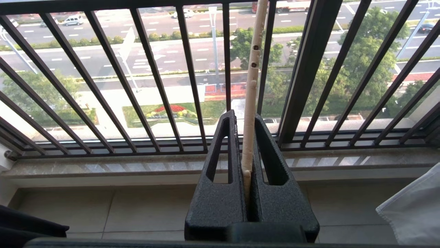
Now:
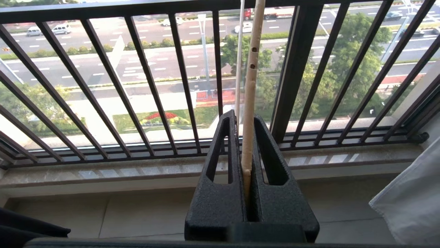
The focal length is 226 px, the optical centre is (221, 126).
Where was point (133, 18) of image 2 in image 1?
[139, 10]
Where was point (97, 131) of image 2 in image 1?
[105, 123]
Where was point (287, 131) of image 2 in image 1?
[297, 130]
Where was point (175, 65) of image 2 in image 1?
[184, 59]
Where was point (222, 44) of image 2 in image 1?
[232, 37]
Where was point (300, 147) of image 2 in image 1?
[310, 148]
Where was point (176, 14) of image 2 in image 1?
[184, 7]
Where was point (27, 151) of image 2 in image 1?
[34, 143]
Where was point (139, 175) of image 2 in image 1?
[145, 170]
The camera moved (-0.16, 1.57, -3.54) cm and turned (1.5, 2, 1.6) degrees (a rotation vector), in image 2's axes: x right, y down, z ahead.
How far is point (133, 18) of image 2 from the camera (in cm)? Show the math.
Same point in image 1: (139, 10)
Lens distortion: small
Corrected for the turn = (139, 10) rotated by (-1.5, -2, -1.6) degrees = (128, 18)
Disparity in x = 128 - 133 = -5 px, too small to triangulate
Depth ≈ 67.3 cm
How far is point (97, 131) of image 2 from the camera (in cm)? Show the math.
Same point in image 1: (105, 123)
Lens distortion: small
Corrected for the turn = (105, 123) rotated by (-1.5, -2, -1.6) degrees = (95, 132)
Disparity in x = 95 - 97 = -2 px, too small to triangulate
Depth ≈ 112.8 cm
